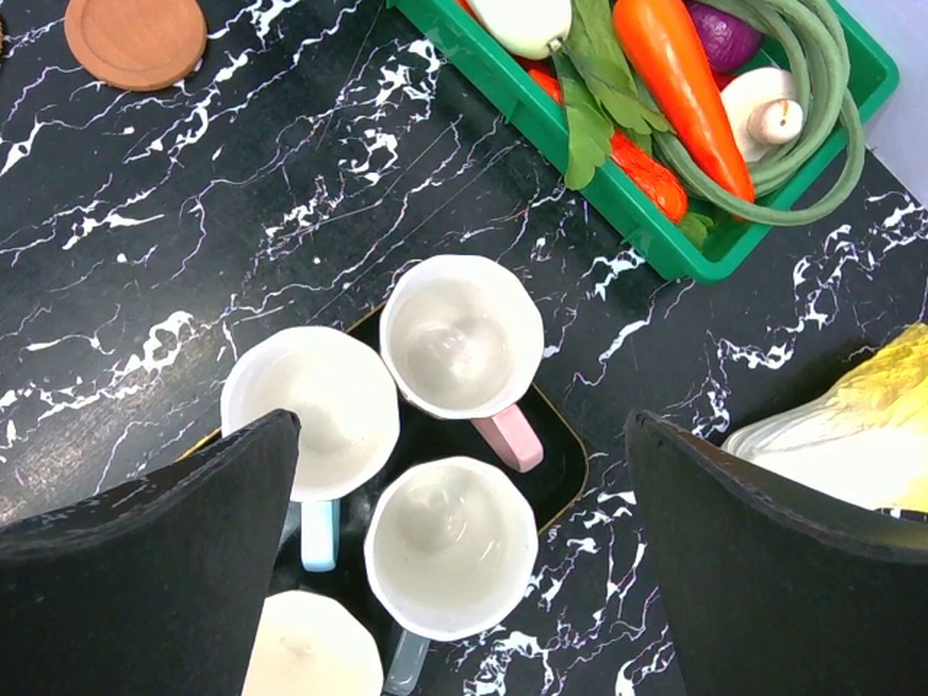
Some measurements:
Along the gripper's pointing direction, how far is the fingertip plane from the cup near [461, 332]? About 0.122 metres
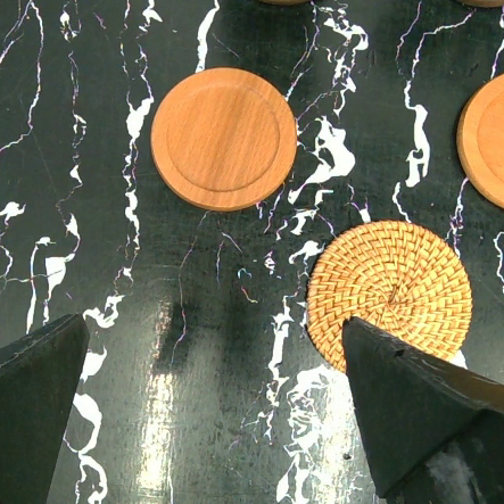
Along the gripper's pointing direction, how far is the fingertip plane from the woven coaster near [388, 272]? About 0.089 metres
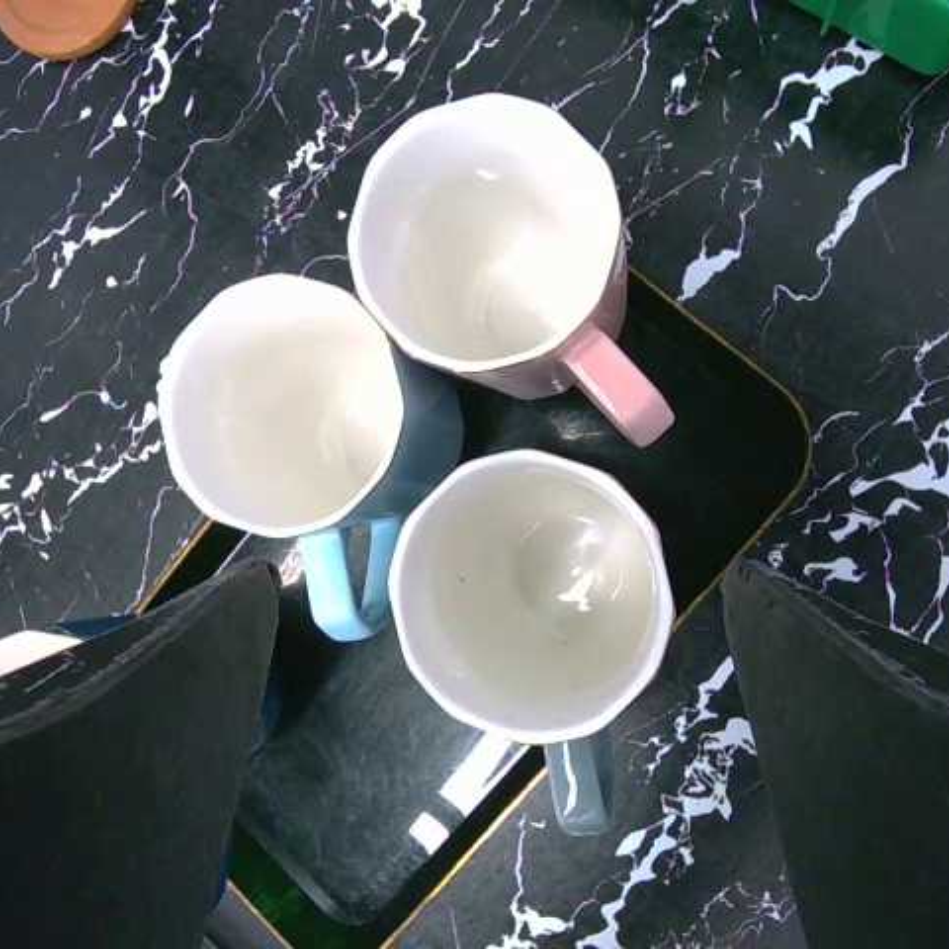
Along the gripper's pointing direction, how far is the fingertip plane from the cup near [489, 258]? About 0.193 metres
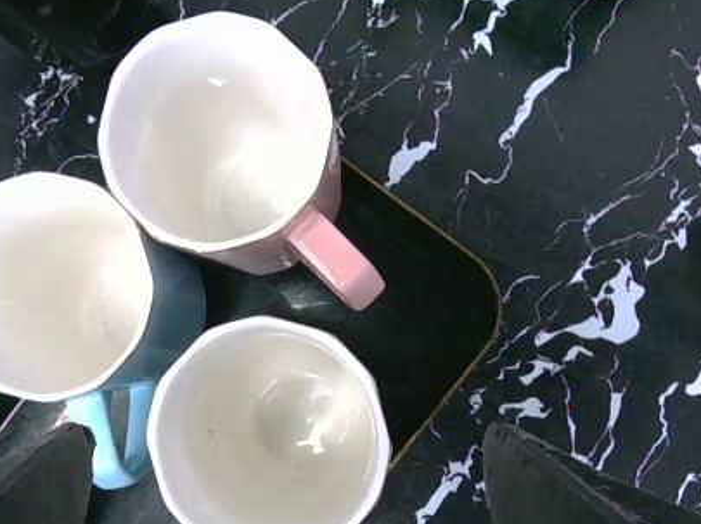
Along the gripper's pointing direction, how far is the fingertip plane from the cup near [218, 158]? About 0.197 metres
